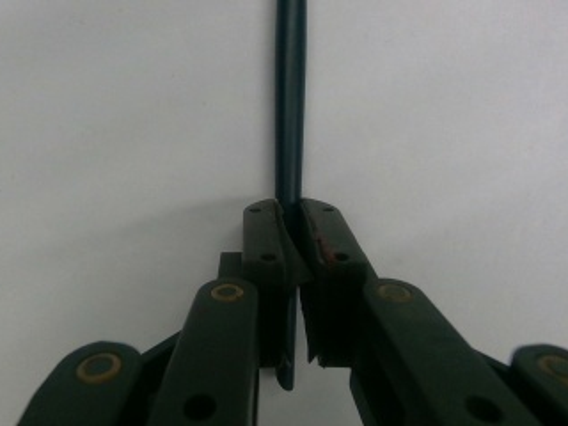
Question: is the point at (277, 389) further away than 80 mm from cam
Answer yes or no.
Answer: Yes.

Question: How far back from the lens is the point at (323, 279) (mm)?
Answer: The depth is 73 mm.

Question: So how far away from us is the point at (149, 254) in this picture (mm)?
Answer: Its depth is about 105 mm.

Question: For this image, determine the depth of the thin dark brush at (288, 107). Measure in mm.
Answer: Looks like 104 mm.

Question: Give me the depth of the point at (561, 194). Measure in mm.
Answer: 118 mm.

